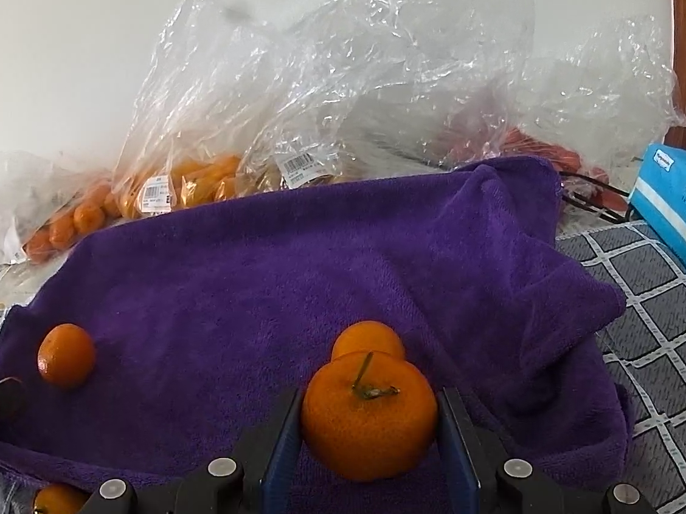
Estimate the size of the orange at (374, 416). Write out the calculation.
Actual span ≈ 3.9 cm
Endpoints: (301, 416), (436, 416)
Span in the image = 436 - 301 = 135 px
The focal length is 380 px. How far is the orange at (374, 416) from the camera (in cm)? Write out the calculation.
Depth = focal length * actual span / span in the image = 380 * 3.9 / 135 = 11.0 cm
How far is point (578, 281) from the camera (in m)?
0.139
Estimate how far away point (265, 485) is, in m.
0.071
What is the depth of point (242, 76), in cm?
29.4
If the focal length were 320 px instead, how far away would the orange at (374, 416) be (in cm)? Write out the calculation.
Depth = focal length * actual span / span in the image = 320 * 3.9 / 135 = 9.2 cm
